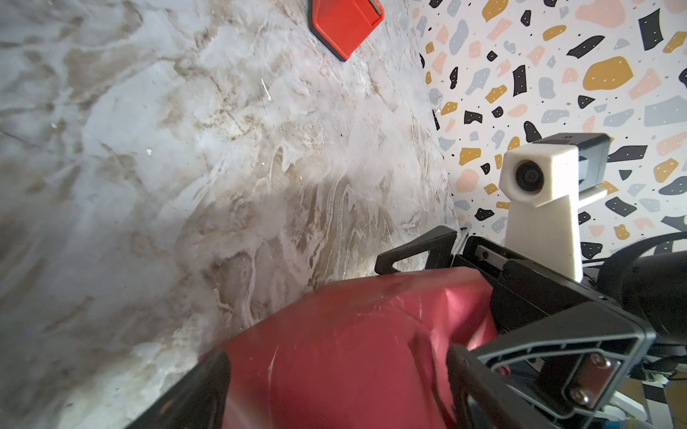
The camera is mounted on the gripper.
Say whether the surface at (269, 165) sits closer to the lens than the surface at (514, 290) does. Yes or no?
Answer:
No
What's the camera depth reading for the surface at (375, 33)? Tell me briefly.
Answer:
Somewhere near 39.3 cm.
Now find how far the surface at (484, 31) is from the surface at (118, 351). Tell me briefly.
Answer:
I'd say 76.2 cm.
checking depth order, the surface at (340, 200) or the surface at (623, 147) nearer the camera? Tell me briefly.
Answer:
The surface at (340, 200) is closest.
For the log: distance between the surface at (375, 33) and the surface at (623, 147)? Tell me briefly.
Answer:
Somewhere around 53.0 cm.
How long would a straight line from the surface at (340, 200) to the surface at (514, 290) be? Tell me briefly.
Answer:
Approximately 17.1 cm.
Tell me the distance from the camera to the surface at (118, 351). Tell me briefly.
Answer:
It's 12.0 cm away.
